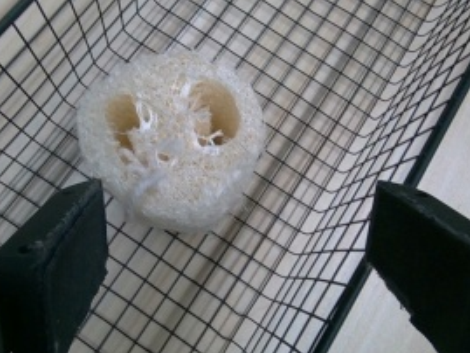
Q: the loofah, width
Use centimetres.
A: 6.1cm
Q: distance from camera to the loofah, in centimetres?
A: 12.1cm
